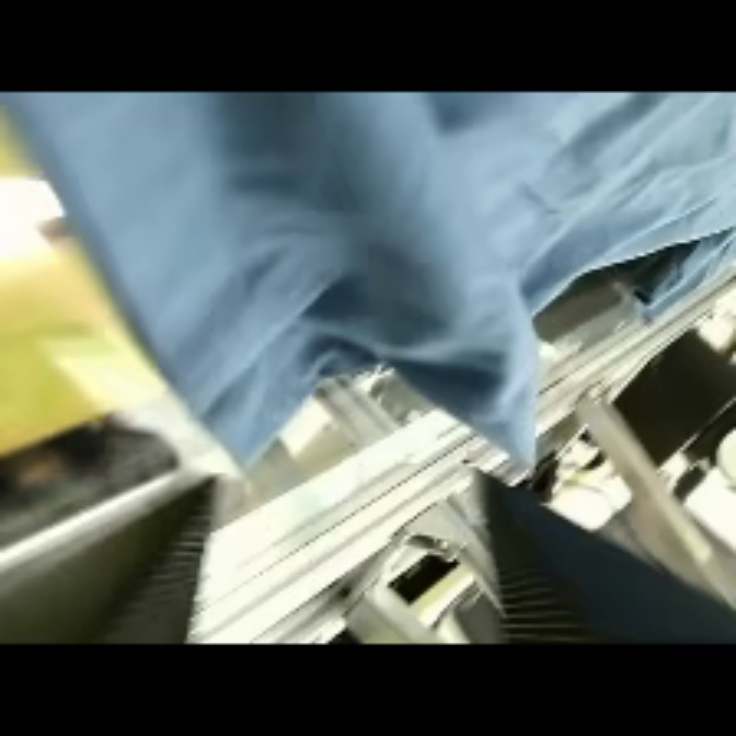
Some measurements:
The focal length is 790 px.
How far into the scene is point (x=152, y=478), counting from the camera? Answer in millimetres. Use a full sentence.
The depth of point (x=152, y=478) is 255 millimetres.
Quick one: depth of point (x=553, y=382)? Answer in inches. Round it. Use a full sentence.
The camera is separated from point (x=553, y=382) by 22 inches.
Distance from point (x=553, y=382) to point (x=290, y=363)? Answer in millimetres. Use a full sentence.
The distance separating point (x=290, y=363) and point (x=553, y=382) is roughly 367 millimetres.
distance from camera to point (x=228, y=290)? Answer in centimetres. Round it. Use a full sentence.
Point (x=228, y=290) has a depth from the camera of 18 centimetres.
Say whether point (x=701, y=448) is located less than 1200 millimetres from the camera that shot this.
yep
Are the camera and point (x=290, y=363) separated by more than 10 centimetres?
yep
